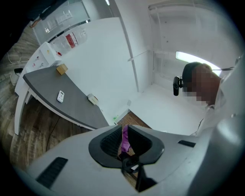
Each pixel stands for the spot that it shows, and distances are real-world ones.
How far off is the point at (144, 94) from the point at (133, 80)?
about 0.88m
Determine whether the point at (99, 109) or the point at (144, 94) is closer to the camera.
the point at (99, 109)
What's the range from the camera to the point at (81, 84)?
about 0.89m
